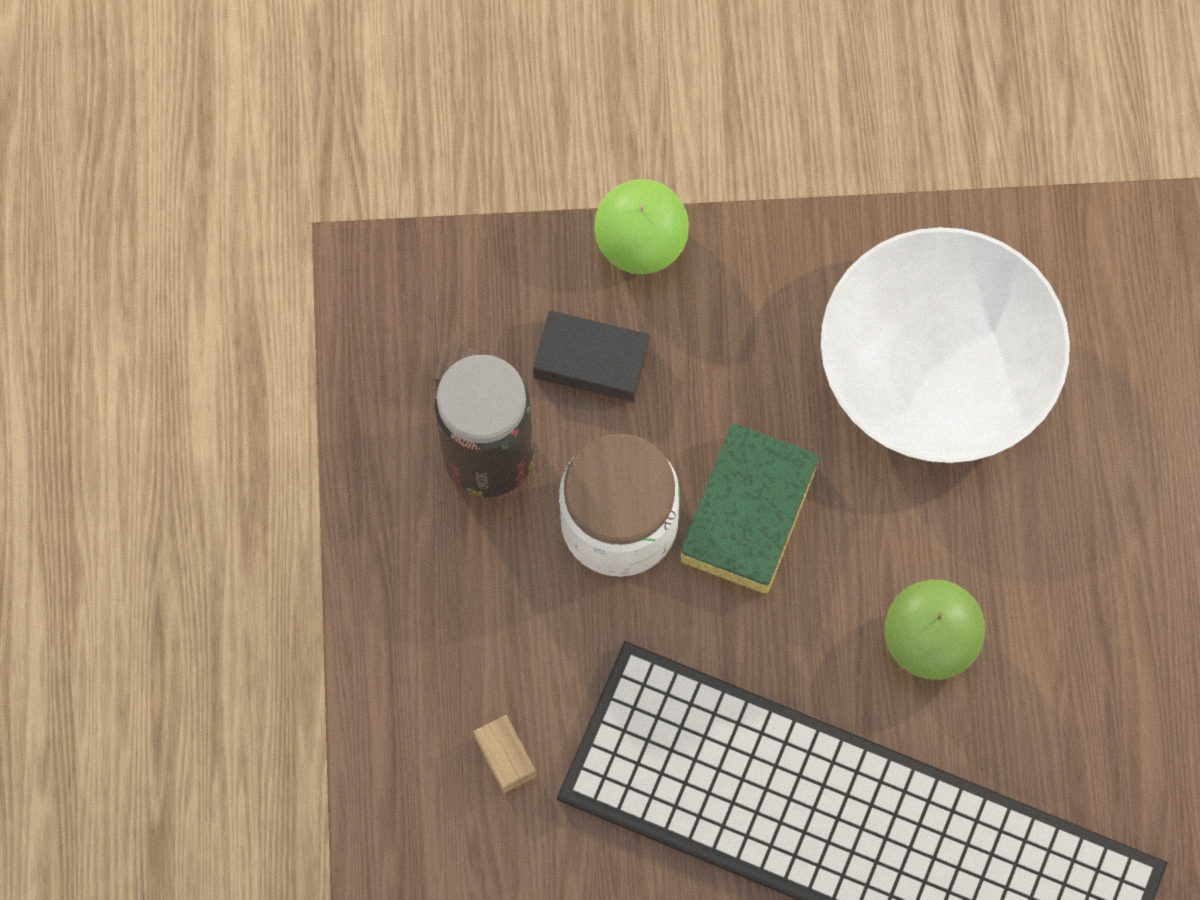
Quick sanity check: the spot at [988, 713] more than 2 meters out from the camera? Yes
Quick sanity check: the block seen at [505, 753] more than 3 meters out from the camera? No
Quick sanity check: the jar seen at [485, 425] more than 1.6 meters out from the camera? Yes
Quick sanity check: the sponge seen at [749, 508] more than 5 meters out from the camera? No
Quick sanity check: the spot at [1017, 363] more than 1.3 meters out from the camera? Yes
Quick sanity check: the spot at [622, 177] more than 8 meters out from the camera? No
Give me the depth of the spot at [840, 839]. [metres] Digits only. 2.45
